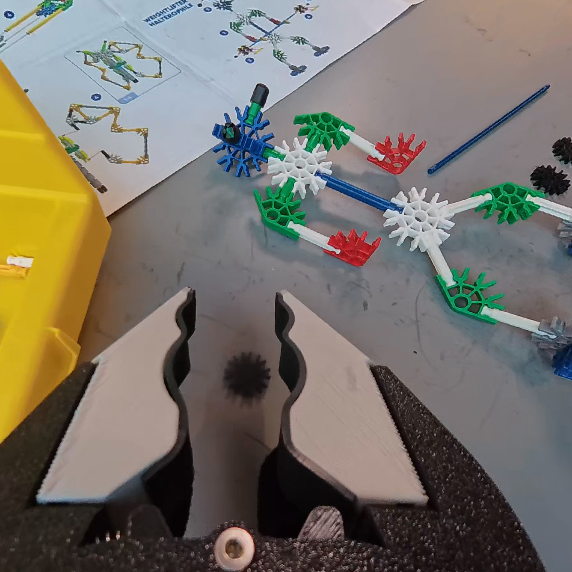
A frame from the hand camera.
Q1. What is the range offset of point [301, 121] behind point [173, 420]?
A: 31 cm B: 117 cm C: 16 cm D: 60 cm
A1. C

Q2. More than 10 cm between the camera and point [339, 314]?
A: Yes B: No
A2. A

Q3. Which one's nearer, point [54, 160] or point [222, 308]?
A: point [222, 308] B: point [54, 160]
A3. B

